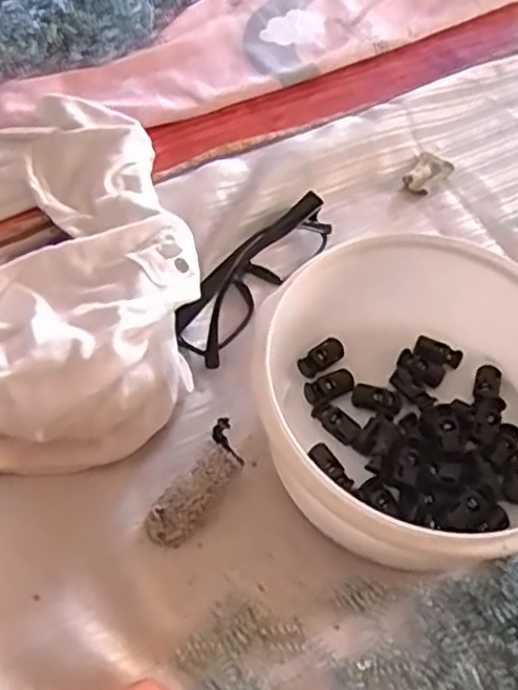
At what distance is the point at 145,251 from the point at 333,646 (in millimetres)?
219

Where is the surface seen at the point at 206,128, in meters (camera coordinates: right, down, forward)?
(-0.041, -0.166, 0.529)

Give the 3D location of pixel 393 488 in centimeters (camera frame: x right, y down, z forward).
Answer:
(6.8, 7.1, 36.7)

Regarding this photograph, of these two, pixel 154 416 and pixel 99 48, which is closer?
pixel 154 416

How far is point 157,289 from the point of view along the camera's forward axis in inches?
14.84

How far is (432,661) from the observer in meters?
0.33

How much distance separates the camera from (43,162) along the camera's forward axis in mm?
482

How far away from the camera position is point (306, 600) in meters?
0.35

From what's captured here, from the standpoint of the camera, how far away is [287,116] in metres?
0.53

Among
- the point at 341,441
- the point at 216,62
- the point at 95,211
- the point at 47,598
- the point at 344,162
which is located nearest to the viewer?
the point at 47,598

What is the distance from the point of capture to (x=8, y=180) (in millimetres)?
490

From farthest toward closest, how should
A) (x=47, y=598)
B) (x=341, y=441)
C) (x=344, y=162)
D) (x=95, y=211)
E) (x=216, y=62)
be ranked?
1. (x=216, y=62)
2. (x=344, y=162)
3. (x=95, y=211)
4. (x=341, y=441)
5. (x=47, y=598)

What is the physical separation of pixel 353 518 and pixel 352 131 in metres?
0.30

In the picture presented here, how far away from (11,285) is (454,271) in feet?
0.82

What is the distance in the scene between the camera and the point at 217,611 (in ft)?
1.11

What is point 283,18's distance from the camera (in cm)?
60.0

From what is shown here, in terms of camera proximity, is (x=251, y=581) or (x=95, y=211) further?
(x=95, y=211)

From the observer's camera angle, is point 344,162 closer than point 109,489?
No

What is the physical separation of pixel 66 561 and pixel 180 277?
0.15 meters

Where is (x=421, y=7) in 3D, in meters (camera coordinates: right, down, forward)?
(0.148, -0.308, 0.620)

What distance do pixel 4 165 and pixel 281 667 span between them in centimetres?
37.0

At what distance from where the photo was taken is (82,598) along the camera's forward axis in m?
0.34

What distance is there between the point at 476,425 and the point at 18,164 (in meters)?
0.35
